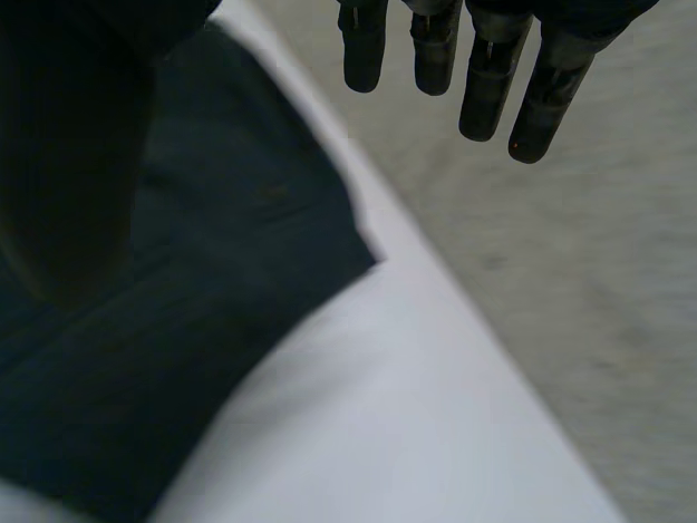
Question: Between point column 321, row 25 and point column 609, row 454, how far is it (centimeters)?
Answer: 83.2

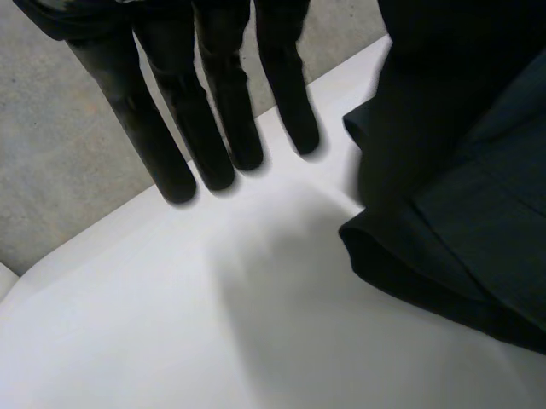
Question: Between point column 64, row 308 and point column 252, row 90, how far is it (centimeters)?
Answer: 39.5

